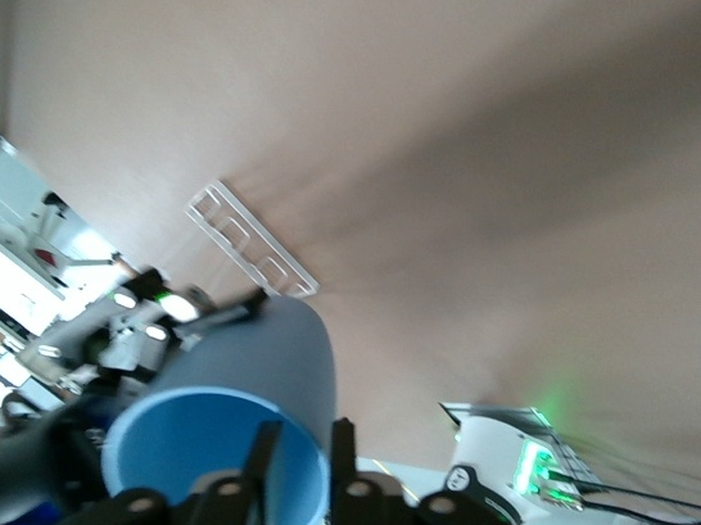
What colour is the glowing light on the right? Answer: The glowing light on the right is green.
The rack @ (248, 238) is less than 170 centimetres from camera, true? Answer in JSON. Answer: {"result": true}
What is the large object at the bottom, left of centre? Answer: It is a blue cup.
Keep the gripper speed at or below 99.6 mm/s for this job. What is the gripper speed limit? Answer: The gripper speed limit is 99.6 mm/s.
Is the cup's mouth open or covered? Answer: The cup's mouth is open.
